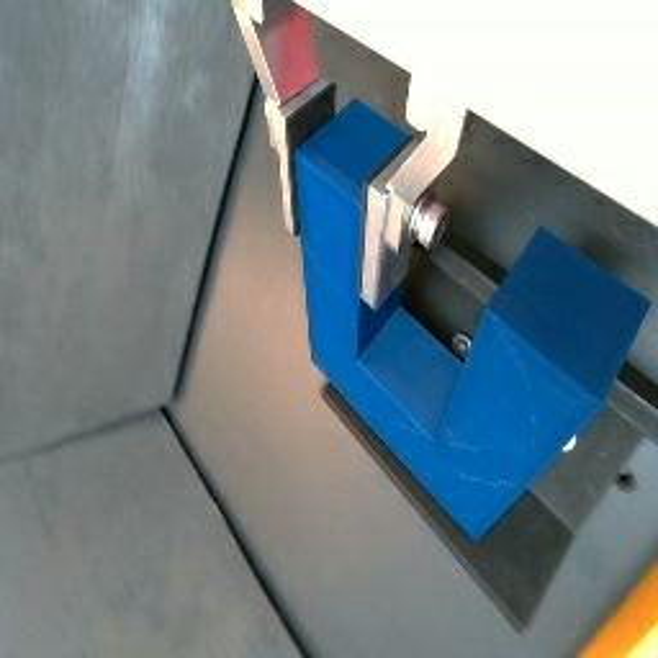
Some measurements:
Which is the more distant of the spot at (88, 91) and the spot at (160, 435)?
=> spot at (160, 435)
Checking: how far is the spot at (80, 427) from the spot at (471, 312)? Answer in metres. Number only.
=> 0.349
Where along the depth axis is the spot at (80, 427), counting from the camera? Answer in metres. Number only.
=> 0.366
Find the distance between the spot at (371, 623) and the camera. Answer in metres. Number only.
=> 0.248
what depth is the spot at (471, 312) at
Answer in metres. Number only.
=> 0.195
